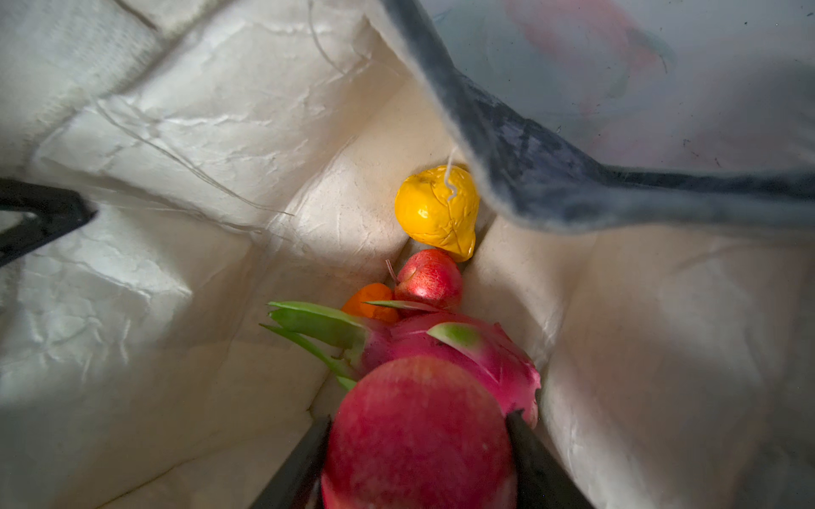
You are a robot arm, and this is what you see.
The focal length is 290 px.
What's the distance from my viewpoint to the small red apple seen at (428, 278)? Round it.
22cm
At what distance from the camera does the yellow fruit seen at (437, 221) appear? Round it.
21cm
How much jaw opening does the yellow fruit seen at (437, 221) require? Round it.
6cm
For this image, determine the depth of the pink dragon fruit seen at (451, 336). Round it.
15cm
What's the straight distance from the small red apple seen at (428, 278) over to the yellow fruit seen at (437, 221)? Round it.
4cm
